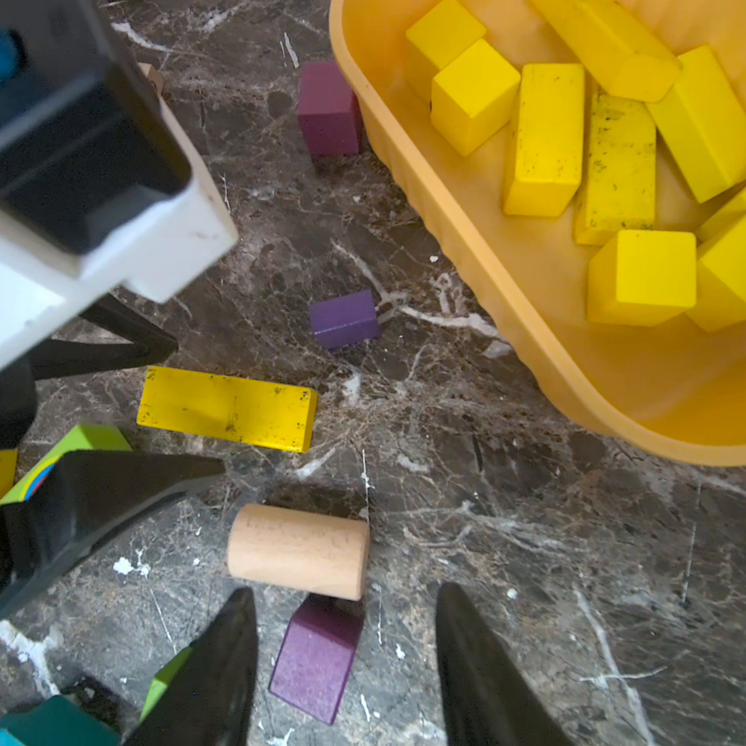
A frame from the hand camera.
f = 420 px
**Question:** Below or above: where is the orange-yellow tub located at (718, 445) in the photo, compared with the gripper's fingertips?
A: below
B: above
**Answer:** B

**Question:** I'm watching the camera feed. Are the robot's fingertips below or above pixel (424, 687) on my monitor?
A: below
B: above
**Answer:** B

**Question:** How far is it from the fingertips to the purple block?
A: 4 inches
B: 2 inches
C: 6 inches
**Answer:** A

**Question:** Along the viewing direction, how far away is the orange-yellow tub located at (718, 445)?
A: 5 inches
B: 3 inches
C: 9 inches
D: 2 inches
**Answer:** A

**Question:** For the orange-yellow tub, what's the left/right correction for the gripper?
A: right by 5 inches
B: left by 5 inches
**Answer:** A

